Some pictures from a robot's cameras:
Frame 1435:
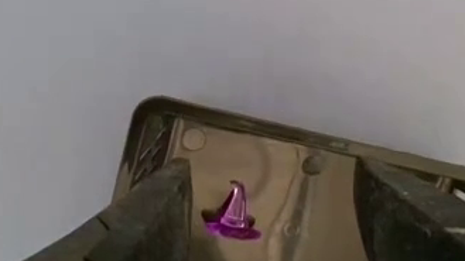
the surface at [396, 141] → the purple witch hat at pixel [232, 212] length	7.7cm.
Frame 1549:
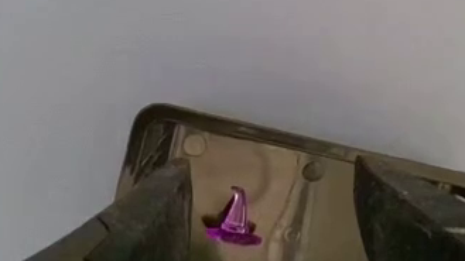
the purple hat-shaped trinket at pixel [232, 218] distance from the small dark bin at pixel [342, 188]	4.9cm.
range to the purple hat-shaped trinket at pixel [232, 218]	19.1cm.
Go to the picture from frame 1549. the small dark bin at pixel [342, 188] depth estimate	19.7cm.
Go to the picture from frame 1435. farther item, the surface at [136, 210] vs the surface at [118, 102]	The surface at [118, 102].
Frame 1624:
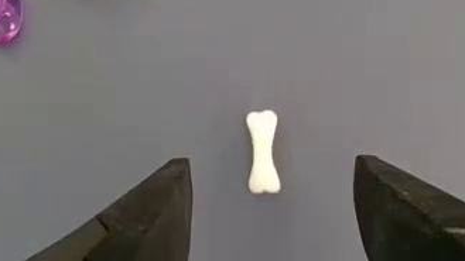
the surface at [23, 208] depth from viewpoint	12.8cm.
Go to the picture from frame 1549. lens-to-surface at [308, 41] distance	18.4cm.
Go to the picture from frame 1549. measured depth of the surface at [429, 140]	20.2cm.
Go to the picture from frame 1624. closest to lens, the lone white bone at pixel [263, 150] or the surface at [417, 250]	The surface at [417, 250].
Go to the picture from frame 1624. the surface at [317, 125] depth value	14.7cm.
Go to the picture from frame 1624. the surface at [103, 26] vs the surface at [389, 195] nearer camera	The surface at [389, 195].
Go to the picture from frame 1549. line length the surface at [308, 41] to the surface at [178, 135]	6.4cm.
